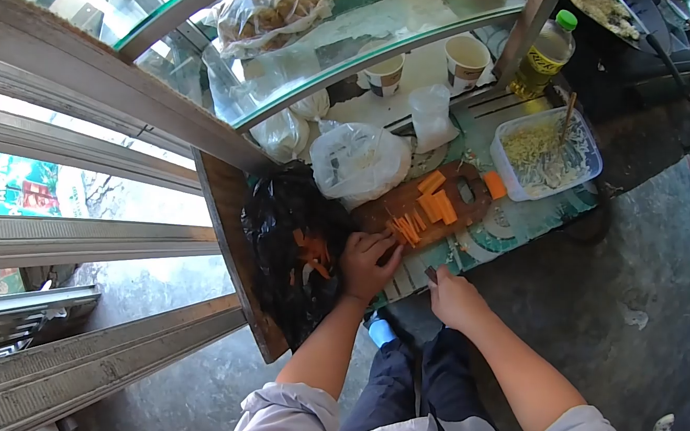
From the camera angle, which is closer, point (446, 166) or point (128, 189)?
point (446, 166)

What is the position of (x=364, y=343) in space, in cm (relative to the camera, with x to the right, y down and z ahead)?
(8.2, 53.0, 126.1)

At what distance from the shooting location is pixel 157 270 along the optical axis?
1.472 meters

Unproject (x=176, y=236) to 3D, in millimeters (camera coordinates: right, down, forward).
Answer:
(-223, 22, 388)

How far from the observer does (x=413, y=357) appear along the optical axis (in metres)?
1.087

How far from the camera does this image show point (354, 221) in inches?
21.85

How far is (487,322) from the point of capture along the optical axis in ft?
1.285

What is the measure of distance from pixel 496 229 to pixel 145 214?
6.179 feet

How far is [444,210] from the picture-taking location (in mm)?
521

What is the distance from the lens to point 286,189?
443 mm

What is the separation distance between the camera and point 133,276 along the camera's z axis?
1.485m

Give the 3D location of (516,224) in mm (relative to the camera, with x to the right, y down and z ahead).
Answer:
(309, 7, 524)

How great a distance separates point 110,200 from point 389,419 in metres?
2.006

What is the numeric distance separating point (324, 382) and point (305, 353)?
0.164 ft

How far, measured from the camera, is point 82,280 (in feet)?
5.060

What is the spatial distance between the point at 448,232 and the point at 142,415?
2.014 metres

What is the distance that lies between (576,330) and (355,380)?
40.28 inches

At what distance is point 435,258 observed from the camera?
1.773ft

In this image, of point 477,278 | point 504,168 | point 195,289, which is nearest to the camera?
point 504,168

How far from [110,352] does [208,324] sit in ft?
0.499

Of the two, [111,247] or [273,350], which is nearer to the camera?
[111,247]

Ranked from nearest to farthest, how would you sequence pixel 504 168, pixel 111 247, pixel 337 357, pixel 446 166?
pixel 111 247, pixel 337 357, pixel 504 168, pixel 446 166

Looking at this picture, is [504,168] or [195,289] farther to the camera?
[195,289]
